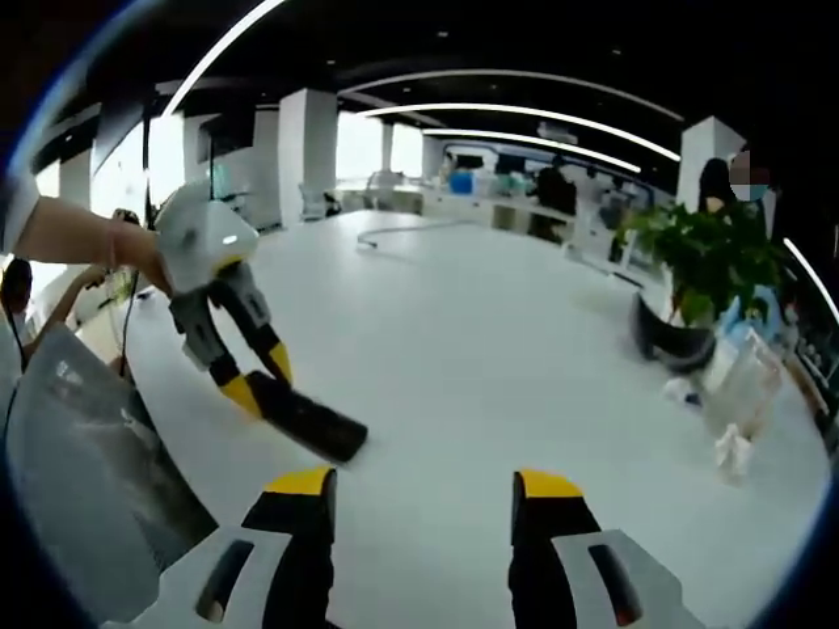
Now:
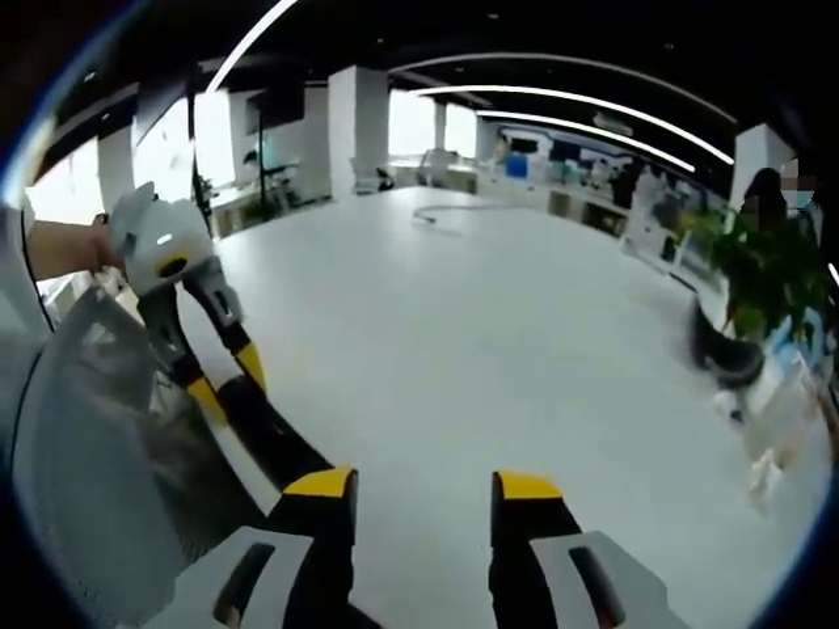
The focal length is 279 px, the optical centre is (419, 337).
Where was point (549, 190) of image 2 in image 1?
[494, 204]
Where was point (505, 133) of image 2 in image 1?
[450, 150]
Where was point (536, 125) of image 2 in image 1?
[481, 140]
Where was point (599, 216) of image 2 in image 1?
[544, 226]
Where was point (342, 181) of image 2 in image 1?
[291, 208]
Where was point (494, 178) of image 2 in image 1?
[440, 197]
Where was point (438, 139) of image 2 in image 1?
[385, 160]
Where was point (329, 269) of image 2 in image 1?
[281, 298]
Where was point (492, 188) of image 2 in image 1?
[437, 206]
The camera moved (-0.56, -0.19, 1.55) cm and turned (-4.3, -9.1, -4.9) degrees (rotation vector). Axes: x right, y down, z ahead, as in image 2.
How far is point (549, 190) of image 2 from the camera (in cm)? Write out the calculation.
In image 1: (494, 204)
Lens distortion: too large to triangulate
Depth ~ 209.7 cm
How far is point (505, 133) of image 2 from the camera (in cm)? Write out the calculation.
In image 1: (450, 150)
Lens distortion: too large to triangulate
Depth ~ 391.6 cm
